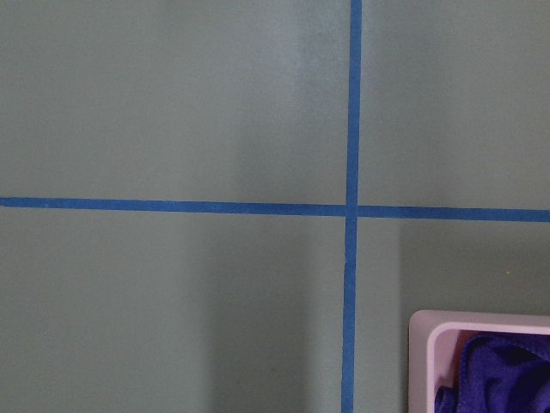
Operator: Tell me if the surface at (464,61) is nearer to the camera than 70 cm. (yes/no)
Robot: Yes
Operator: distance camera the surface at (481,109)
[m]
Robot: 0.337 m
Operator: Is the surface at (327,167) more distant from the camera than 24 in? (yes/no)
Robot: No
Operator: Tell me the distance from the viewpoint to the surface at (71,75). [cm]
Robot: 39.1 cm
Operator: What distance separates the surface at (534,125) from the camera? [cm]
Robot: 33.0 cm
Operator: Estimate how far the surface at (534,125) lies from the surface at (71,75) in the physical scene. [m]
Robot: 0.426 m
